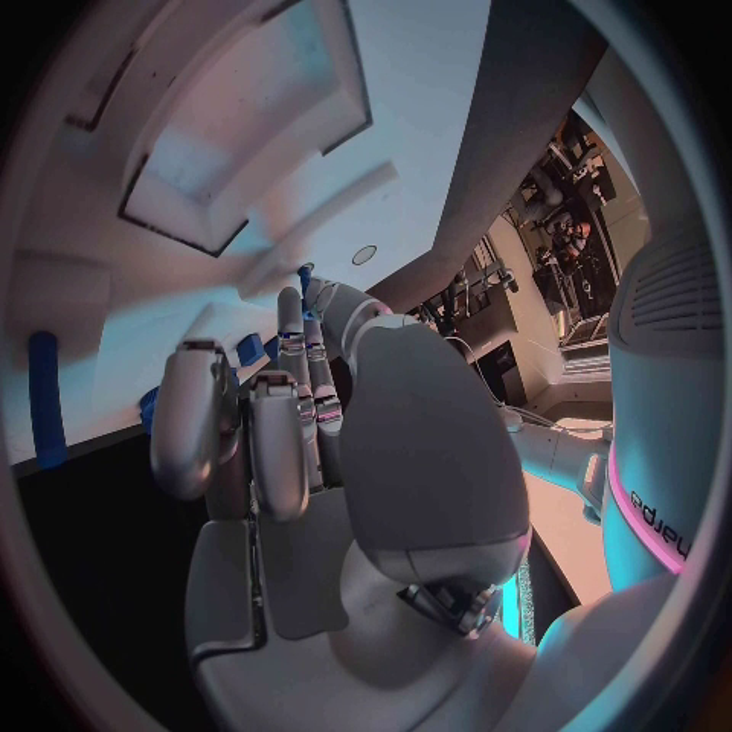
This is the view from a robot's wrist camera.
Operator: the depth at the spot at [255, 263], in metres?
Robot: 0.105 metres.
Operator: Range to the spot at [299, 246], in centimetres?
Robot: 10.6 centimetres.
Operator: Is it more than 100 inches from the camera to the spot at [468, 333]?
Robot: Nope.
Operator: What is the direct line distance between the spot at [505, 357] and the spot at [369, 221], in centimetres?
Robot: 305.8 centimetres.
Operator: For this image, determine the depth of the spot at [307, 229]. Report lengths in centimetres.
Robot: 10.0 centimetres.
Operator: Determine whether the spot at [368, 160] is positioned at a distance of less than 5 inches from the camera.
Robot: Yep.
